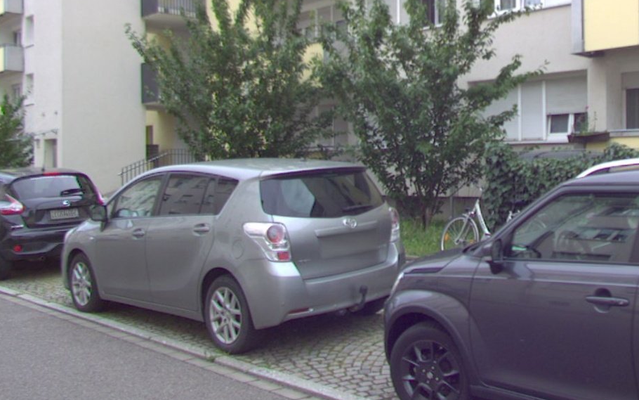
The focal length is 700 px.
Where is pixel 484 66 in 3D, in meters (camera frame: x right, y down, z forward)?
(3.63, -2.87, 15.06)

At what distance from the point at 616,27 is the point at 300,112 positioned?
313 inches

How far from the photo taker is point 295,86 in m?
16.6

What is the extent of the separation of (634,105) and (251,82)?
9511mm

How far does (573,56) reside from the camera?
13.3m

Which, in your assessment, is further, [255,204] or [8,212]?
[8,212]

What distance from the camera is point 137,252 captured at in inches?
283

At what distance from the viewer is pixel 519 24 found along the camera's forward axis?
14.2 metres

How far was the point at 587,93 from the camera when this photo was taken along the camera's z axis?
13325 mm

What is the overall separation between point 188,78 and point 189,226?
975 cm

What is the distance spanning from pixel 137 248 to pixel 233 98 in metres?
7.96

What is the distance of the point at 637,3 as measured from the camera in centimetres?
1140

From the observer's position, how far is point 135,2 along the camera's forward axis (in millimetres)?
23819

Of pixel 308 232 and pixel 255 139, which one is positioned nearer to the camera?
pixel 308 232

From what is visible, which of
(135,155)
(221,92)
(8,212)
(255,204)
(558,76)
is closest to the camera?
(255,204)

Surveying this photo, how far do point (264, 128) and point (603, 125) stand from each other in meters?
8.64

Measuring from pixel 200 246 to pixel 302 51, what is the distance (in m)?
12.2

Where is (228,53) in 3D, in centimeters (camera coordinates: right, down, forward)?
(-196, -316, 1588)

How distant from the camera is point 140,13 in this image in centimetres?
2379

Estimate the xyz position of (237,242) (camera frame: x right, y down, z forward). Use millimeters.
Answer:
(-648, 331, 6011)

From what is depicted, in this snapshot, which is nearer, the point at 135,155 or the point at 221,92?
the point at 221,92

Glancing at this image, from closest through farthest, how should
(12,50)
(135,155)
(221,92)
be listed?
(221,92) < (135,155) < (12,50)

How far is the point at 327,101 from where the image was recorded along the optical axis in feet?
66.0
